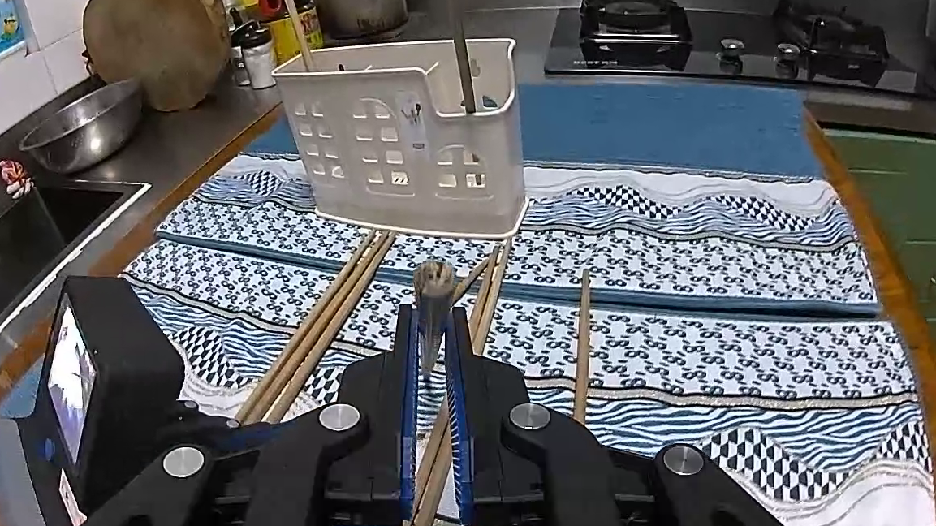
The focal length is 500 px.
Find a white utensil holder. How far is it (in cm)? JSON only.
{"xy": [392, 151], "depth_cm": 38.0}
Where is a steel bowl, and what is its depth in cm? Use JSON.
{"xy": [94, 125], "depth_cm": 72.1}
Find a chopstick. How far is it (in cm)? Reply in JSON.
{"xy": [261, 403], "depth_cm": 28.7}
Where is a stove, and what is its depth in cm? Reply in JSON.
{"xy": [640, 33], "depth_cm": 79.7}
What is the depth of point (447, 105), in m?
0.397
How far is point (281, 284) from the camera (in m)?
0.393
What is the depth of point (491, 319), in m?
0.321
